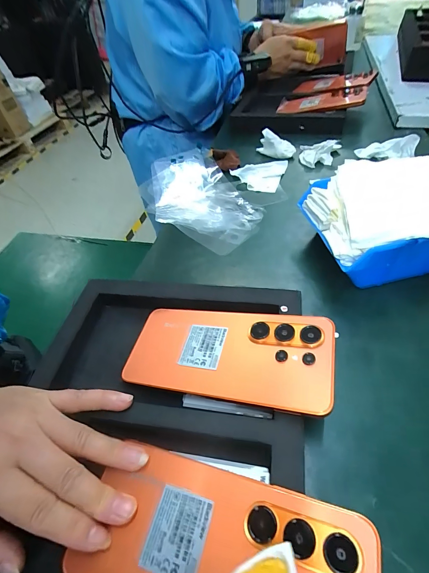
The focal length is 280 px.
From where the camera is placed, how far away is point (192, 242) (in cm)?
38.4

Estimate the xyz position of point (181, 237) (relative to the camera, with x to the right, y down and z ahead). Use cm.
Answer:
(-4.5, -6.6, 39.3)

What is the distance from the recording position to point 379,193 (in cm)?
33.4

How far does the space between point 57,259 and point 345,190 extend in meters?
0.713

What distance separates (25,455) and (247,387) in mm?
144

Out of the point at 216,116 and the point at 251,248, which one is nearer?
the point at 251,248

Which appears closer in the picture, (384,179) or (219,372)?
(219,372)

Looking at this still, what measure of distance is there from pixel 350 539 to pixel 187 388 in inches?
5.10

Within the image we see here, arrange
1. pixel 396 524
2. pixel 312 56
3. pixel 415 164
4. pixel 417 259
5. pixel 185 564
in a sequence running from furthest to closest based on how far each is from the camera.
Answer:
pixel 312 56 → pixel 415 164 → pixel 417 259 → pixel 396 524 → pixel 185 564

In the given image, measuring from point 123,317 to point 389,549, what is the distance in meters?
0.271

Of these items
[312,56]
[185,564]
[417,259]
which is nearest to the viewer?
[185,564]

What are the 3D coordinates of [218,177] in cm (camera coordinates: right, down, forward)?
(0.7, -17.3, 46.0)

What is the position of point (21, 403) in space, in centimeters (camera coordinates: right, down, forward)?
(-13.2, 8.1, 19.6)

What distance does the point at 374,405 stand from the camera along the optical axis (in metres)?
0.215

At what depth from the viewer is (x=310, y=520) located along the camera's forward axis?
0.143 meters

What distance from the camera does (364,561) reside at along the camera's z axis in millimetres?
128

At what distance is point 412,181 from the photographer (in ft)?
1.022

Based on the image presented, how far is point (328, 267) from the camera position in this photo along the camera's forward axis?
1.049 ft

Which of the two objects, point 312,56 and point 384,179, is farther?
point 312,56

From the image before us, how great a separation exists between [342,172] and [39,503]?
15.08 inches

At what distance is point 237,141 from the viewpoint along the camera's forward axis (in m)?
0.599

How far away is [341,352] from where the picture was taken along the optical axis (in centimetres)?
25.0

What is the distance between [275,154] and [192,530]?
520mm
